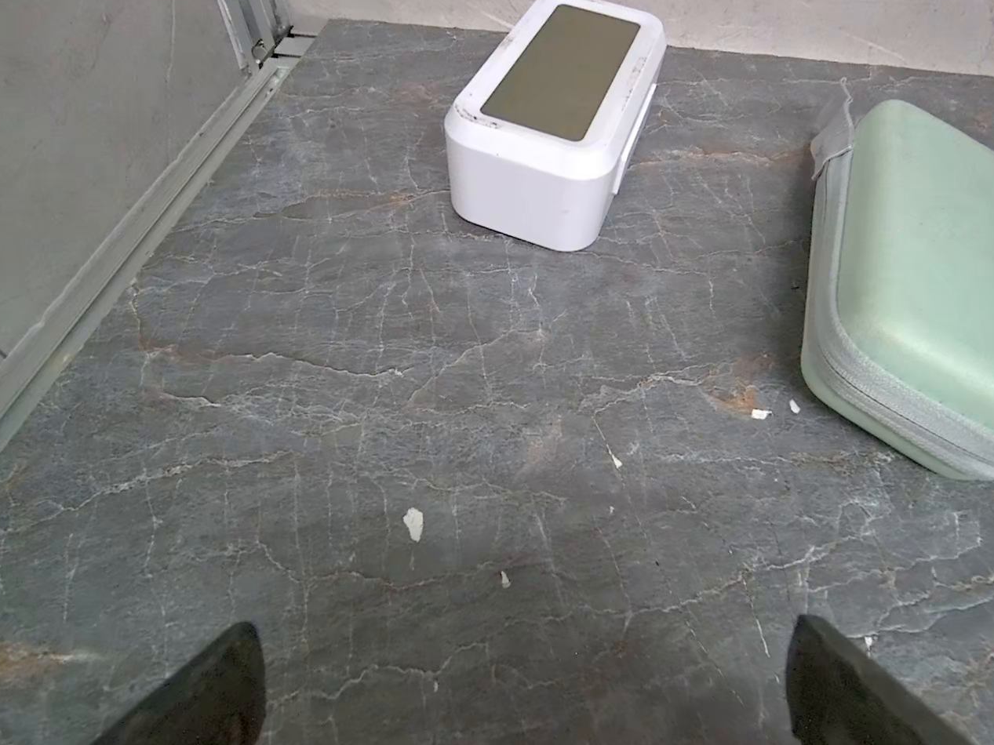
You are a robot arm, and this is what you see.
### To widen the gripper's gap from the mint-green case at (932, 357), is a move to the left or to the right needed?
left

### Along the horizontal axis, is the white plastic box at (551, 110) right of the end effector?
yes

### If we drive the gripper forward 0.1 m, do the fingertips stop short of the point where they'd be even with the mint-green case at (932, 357)?
no

